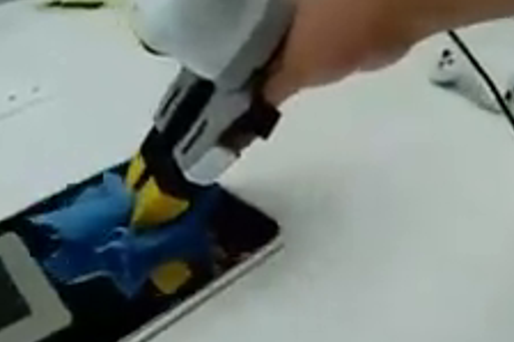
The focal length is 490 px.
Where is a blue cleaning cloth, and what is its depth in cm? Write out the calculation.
Pixel: (99, 244)
Opposite edges: (113, 283), (129, 190)
Size in pixels = √((129 − 113)² + (283 − 190)²) = 94 px
True size ≈ 6.5 cm
Depth = focal length × true size / size in pixels = 490 × 6.5 / 94 = 33.9 cm
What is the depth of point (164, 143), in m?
0.313
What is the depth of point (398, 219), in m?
0.400
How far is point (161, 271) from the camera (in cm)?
32.1
